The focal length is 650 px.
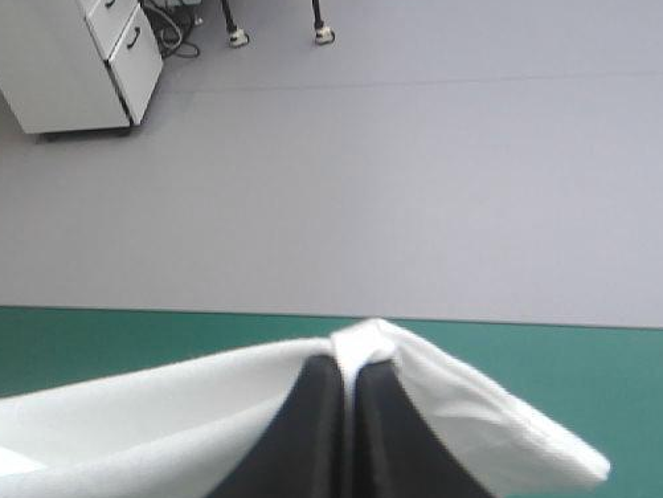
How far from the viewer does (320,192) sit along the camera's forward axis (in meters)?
1.885

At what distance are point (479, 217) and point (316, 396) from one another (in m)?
1.665

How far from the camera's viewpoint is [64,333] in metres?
0.667

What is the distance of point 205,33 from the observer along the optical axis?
2.646 meters

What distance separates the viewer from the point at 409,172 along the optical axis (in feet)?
6.167

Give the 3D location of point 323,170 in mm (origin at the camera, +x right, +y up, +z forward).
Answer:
(-24, 237, 1953)

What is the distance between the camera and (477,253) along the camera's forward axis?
64.27 inches

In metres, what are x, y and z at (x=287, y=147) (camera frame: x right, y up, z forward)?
(-0.138, 0.320, 2.057)

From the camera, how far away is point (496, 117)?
1.987 m

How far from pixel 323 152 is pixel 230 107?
45.4cm

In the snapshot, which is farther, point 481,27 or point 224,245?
point 481,27

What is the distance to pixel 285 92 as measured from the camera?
2.276 metres

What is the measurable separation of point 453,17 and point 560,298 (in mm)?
1342

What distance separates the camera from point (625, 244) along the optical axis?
1577 mm

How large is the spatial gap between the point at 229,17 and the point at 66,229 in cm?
110.2

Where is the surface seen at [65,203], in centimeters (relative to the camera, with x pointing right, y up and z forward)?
(-82.0, 14.2, 203.7)

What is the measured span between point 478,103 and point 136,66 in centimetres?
116.9

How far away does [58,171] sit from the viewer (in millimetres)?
2156

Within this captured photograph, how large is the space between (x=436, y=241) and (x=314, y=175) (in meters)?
0.459
